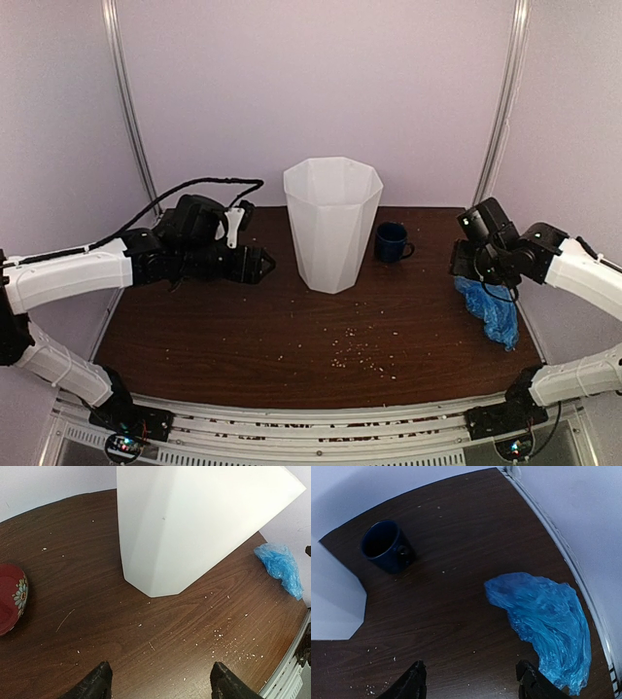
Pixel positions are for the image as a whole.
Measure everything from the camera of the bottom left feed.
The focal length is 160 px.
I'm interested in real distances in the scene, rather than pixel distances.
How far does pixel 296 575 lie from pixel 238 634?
1.040ft

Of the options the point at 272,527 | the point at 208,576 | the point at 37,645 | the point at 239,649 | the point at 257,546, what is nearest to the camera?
the point at 37,645

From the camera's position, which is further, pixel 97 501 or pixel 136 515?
pixel 97 501

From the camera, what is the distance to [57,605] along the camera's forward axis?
0.860ft

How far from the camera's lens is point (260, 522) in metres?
0.133

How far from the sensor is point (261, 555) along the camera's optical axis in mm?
452

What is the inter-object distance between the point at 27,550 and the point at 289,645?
755 mm

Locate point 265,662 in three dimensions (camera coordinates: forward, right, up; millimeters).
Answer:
(326, 271, -192)

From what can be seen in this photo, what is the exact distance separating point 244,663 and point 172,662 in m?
0.178

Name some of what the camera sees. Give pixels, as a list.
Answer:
- red patterned bowl [9, 597]

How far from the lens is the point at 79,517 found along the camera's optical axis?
14.22 inches

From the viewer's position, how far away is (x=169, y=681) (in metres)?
0.260

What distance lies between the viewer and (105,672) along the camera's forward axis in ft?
0.277

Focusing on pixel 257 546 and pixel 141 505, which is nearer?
pixel 141 505

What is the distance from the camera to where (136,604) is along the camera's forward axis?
307 mm

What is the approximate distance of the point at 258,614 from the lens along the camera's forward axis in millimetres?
381

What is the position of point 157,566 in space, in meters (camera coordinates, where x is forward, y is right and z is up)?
(0.220, -0.003, 0.029)

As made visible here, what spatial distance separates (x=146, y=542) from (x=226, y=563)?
31.1 centimetres
